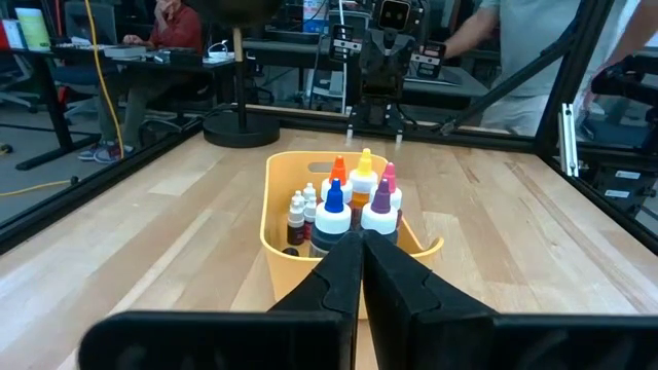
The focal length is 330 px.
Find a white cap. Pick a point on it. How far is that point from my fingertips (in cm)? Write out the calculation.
Where the fingertips would meet: at (362, 246), depth ≈ 11.0 cm
White cap: at (380, 222), depth ≈ 26.3 cm
Forward = object depth − fingertip depth = 26.3 − 11.0 = 15.3 cm
Right of the fingertips ≈ 2.9 cm
Down from the fingertips ≈ 0.8 cm
Distance = √(forward² + right² + down²) = √(15.3² + 2.9² + 0.8²) = 15.6 cm
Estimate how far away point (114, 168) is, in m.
0.47
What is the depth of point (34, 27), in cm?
162.9
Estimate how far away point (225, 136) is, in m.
0.62
